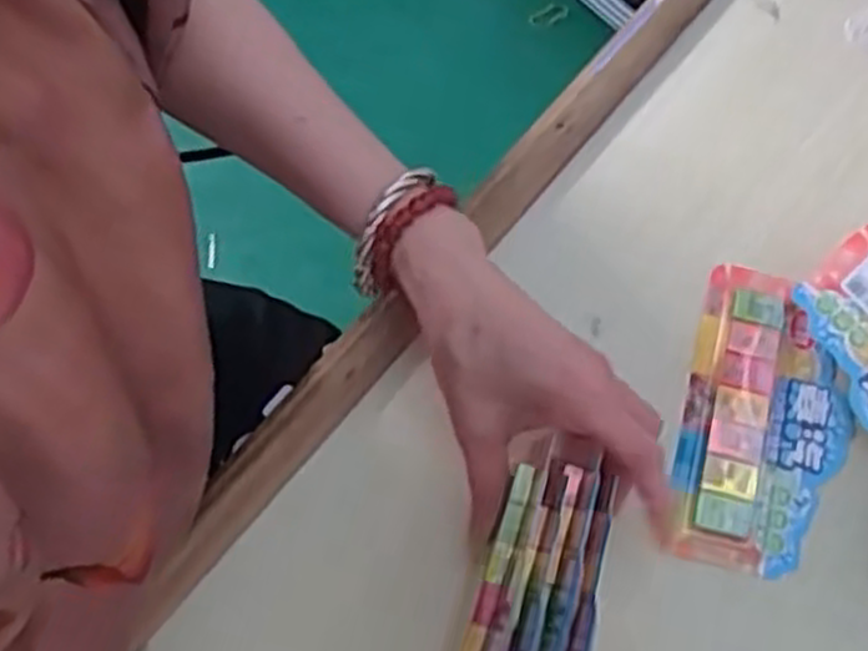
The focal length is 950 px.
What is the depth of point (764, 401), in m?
0.454
